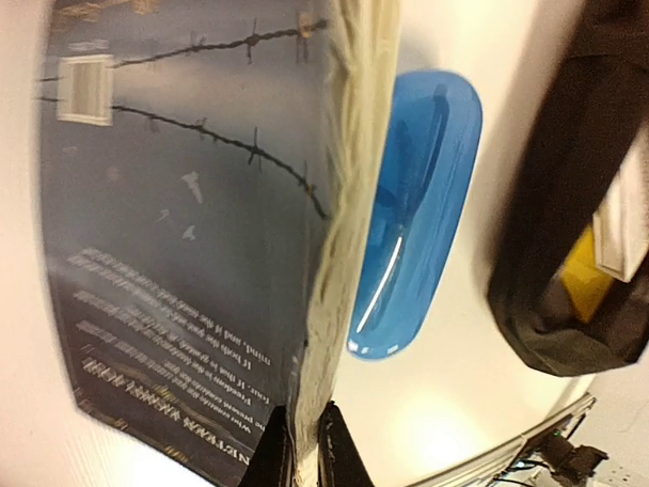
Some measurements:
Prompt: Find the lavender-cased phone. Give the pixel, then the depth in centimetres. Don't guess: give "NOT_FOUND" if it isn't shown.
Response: NOT_FOUND

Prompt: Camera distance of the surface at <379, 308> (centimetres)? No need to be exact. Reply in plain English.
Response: Around 20 centimeters.

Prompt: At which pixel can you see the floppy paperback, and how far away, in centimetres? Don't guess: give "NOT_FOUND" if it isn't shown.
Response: <180, 229>, 16 centimeters

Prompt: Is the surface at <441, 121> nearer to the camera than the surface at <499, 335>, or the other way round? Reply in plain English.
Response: The surface at <441, 121>, by the look of it.

